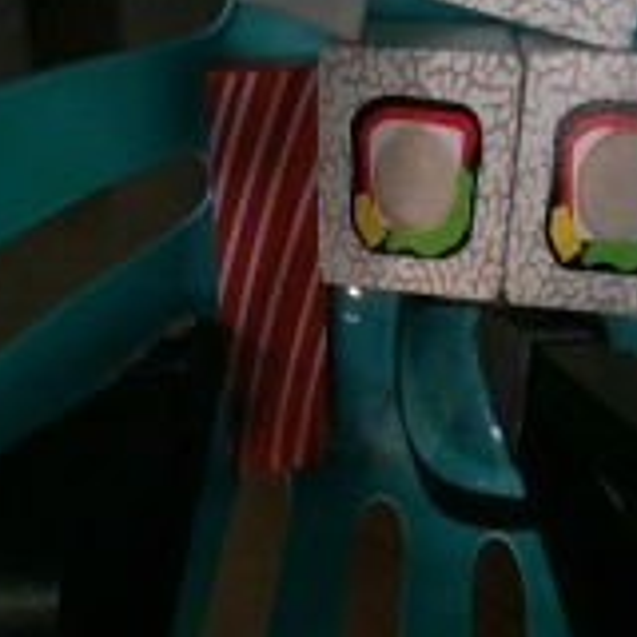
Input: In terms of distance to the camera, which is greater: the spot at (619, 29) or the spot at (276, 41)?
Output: spot at (276, 41)
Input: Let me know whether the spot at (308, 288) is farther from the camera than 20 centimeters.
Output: No
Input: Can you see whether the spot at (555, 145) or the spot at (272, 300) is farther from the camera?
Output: spot at (272, 300)
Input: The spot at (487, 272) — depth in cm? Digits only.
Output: 13.0
